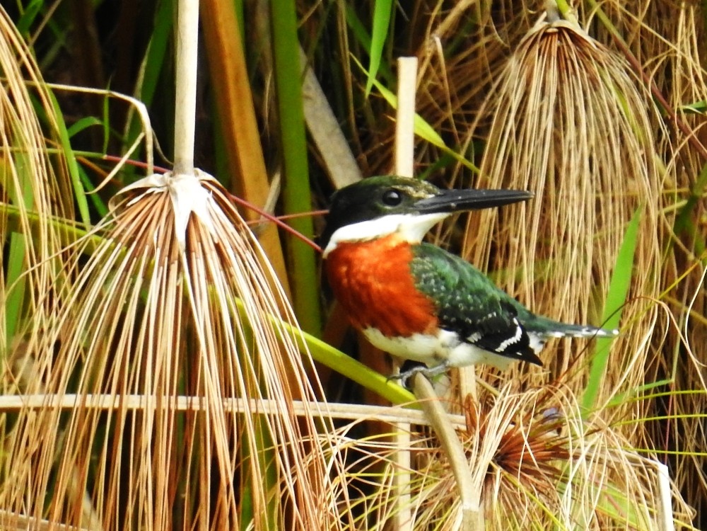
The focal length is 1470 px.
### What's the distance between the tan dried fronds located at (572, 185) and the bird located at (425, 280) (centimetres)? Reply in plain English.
Straight line: 7 centimeters.

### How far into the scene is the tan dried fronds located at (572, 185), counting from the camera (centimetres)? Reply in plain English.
The depth is 54 centimeters.

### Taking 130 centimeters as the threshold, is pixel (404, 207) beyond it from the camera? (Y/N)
N

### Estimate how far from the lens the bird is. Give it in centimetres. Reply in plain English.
About 57 centimeters.

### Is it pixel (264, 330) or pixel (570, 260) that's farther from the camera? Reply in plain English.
Pixel (570, 260) is further away.

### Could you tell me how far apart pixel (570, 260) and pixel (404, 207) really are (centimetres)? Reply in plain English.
That's roughly 7 centimeters.

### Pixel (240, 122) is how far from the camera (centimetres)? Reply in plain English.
Roughly 51 centimeters from the viewpoint.

